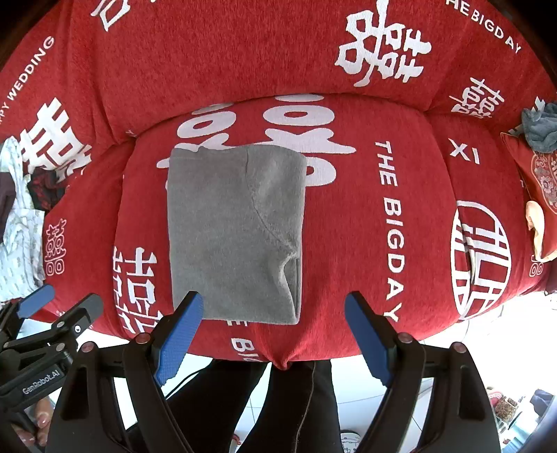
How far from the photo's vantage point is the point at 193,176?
33.9cm

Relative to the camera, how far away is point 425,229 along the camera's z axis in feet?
1.066

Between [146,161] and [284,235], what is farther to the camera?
[146,161]

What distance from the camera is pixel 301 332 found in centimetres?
33.1

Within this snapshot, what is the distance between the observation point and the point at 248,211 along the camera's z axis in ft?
1.014

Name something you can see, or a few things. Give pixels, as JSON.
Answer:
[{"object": "red cushion", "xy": [543, 181]}, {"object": "blue-grey cloth", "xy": [539, 125]}]

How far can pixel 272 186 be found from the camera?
314mm

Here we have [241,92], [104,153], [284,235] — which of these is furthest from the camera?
[104,153]

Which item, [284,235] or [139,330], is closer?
[284,235]

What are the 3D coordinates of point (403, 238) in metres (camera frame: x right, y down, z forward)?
(0.225, 0.002, 0.327)

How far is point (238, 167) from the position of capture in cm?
32.9

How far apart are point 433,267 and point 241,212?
355 mm

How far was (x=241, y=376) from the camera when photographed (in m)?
0.442

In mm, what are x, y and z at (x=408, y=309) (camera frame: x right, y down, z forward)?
(243, 132, 317)

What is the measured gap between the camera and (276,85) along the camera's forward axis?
1.129 feet

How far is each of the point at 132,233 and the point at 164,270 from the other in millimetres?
129

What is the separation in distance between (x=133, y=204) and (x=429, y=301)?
65.0 cm

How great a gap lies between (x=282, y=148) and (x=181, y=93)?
0.817 ft
